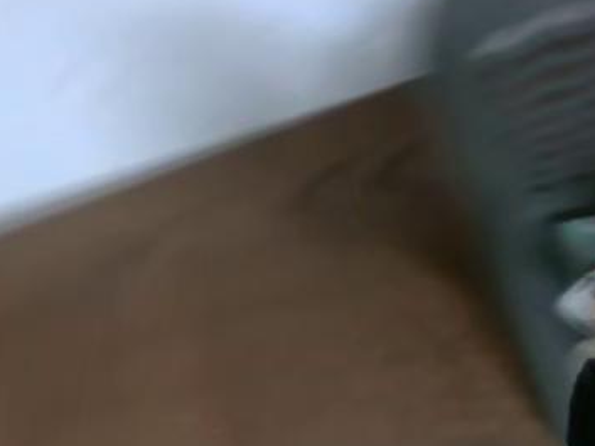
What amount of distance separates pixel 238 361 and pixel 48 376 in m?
0.208

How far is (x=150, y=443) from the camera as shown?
1.631 feet

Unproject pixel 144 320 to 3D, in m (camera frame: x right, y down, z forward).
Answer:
(-0.157, 0.100, 0.549)

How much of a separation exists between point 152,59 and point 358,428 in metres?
0.370

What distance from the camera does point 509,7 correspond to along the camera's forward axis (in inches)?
19.99

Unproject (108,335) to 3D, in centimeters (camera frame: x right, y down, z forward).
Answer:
(-19.5, 11.6, 55.1)

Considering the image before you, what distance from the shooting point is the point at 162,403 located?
20.10 inches

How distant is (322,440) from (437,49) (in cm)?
38.6

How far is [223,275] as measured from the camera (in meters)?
0.551

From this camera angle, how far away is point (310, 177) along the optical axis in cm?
57.4

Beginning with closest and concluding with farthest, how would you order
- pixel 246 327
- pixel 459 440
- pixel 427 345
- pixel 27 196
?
pixel 459 440
pixel 427 345
pixel 246 327
pixel 27 196

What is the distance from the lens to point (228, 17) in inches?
18.36

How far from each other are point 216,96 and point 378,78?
171mm

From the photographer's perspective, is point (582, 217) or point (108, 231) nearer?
point (582, 217)

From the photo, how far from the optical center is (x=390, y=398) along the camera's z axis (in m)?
0.471

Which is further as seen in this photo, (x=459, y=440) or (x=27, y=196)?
(x=27, y=196)

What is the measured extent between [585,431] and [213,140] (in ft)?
1.814

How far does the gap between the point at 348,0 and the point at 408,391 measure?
33.8 cm

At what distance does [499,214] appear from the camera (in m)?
0.513

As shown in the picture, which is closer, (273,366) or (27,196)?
(273,366)

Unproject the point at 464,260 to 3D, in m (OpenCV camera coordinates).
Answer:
(0.147, 0.033, 0.505)

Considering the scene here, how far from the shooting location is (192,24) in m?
0.463

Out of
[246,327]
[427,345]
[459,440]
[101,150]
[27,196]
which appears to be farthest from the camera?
[27,196]
